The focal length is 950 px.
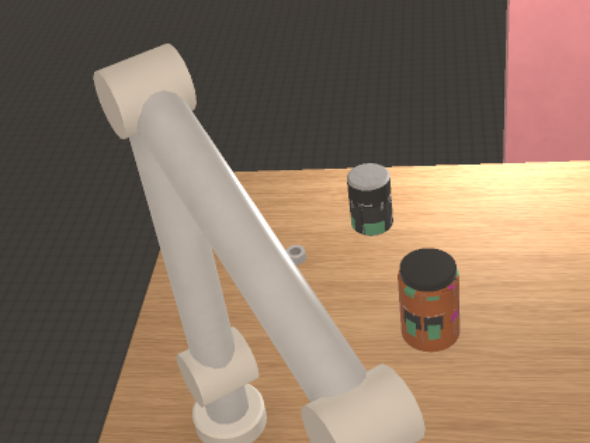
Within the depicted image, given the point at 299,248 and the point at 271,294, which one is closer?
the point at 271,294

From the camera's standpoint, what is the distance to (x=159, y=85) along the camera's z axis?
1.01 m

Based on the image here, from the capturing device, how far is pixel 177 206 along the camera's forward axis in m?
1.11

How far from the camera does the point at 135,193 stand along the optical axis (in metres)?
2.88

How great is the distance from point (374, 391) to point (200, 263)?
0.36 m

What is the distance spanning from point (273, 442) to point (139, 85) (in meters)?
0.60

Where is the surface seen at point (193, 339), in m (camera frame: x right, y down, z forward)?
(-0.134, 0.156, 1.249)

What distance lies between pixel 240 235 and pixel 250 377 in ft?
1.34

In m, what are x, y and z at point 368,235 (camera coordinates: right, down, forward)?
(0.129, 0.024, 1.672)

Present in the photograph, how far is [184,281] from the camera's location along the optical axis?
118.1 cm

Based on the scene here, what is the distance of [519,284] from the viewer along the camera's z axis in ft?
5.07

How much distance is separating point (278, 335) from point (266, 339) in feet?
1.96

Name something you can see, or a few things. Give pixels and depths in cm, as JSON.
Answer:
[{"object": "can", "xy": [370, 198], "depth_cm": 161.9}, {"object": "jar", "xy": [429, 300], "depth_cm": 137.9}]

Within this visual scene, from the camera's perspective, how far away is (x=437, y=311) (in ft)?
4.57

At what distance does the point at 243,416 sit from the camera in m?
1.36

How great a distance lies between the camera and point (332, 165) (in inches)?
112.84
